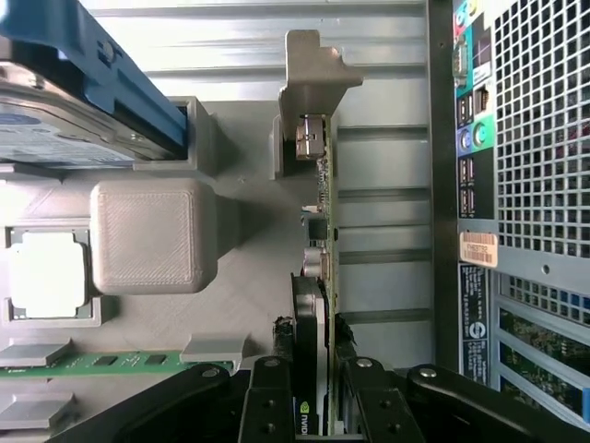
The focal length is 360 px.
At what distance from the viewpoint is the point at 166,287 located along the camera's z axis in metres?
0.09

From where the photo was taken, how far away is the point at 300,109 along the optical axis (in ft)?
0.44

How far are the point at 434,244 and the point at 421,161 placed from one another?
54 mm

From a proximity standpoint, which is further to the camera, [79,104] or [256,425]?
[79,104]

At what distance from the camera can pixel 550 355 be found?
6.68 inches

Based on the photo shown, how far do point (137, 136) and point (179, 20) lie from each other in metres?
0.13

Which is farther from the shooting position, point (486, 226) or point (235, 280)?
point (235, 280)

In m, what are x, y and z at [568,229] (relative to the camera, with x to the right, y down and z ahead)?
(0.104, 0.001, 0.136)

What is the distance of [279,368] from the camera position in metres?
0.10

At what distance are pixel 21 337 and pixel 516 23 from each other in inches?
12.56

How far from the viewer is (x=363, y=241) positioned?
0.775 ft

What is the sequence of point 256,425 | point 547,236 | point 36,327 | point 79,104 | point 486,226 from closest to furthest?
point 256,425 → point 79,104 → point 547,236 → point 486,226 → point 36,327

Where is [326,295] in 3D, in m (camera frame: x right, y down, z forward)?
(0.013, 0.027, 0.143)

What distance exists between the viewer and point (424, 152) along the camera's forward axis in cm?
23.4

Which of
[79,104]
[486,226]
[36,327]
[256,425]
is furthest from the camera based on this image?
[36,327]

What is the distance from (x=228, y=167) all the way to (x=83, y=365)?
144mm

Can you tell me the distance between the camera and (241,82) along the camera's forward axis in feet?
0.76

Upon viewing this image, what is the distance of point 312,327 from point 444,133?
0.500 ft

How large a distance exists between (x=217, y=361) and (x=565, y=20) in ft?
0.74

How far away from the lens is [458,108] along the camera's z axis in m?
0.21

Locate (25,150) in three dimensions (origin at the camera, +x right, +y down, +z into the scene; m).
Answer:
(-0.120, -0.033, 0.160)

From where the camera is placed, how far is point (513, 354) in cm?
20.2

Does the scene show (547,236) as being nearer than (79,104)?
No
